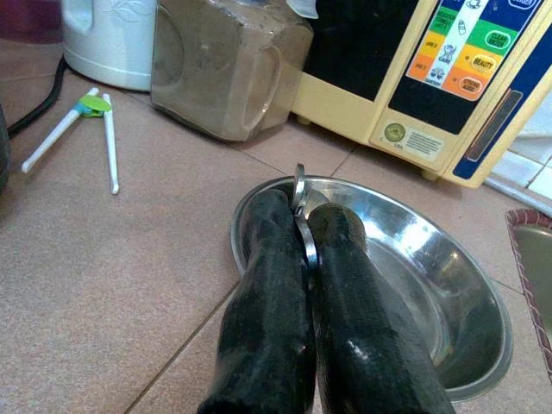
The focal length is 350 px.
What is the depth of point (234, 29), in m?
0.253
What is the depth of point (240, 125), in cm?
29.5
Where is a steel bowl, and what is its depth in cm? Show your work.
Position in the image: (453, 301)
Edges: (345, 181), (500, 378)
Apparent span = √((500 − 345)² + (378 − 181)²) = 251 px
Real span ≈ 14.8 cm
Depth = focal length × real span ÷ apparent span = 350 × 14.8 ÷ 251 = 20.6 cm
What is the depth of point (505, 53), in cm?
28.1
